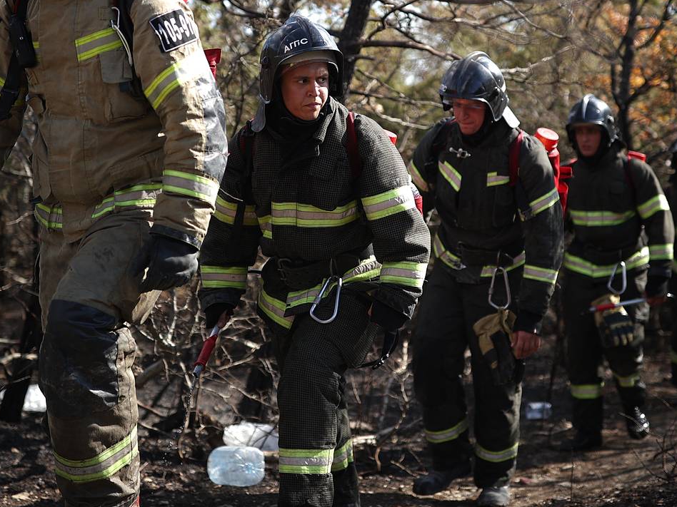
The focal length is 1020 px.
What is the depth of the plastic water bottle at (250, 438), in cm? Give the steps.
Edge pixels: (223, 433), (278, 439)
Real size ~ 31.8 cm
Size in the image = sqrt((278 - 223)**2 + (439 - 433)**2) = 55 px
Distance from the camera = focal length * real size / size in the image = 1020 * 31.8 / 55 = 589.7 cm
